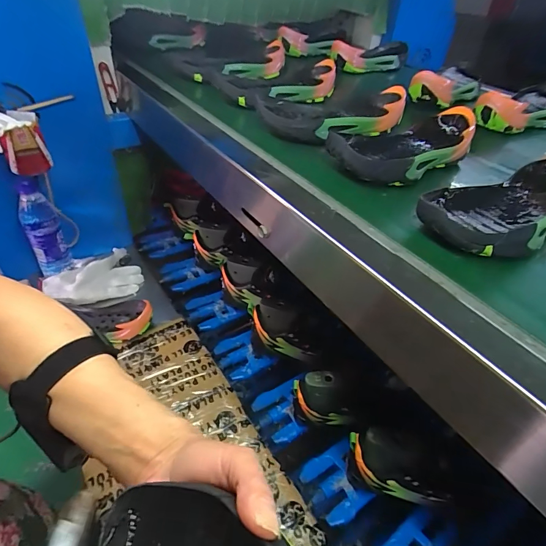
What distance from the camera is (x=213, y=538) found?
0.666 feet

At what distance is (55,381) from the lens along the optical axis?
0.913 ft

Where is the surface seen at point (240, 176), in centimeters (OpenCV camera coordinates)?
(-3.9, -11.8, 45.1)

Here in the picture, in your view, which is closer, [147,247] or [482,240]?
[482,240]

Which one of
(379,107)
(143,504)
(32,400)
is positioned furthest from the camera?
(379,107)

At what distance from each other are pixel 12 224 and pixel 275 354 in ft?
1.84

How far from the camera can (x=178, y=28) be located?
2.728 feet

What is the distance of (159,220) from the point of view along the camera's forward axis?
1032 mm

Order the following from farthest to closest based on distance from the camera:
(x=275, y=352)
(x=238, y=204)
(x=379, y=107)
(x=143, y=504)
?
(x=275, y=352) > (x=379, y=107) > (x=238, y=204) > (x=143, y=504)

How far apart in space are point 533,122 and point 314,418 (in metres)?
0.60

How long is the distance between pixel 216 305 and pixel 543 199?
0.61m

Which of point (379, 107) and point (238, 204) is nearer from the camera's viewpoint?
point (238, 204)

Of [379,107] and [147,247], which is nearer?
[379,107]

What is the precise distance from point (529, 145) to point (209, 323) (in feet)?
2.14

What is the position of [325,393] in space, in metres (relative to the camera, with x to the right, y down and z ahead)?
(0.082, 0.186, 0.572)

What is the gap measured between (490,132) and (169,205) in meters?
0.72

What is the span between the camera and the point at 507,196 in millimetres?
394

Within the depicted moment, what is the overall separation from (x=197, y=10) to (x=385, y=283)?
2.400ft

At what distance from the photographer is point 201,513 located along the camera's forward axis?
0.21m

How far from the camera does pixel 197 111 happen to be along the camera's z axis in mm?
583

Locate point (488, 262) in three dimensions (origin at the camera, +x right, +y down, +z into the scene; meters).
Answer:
(0.198, -0.009, 0.340)

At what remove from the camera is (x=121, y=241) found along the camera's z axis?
900 millimetres

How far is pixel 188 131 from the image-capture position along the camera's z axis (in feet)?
1.75
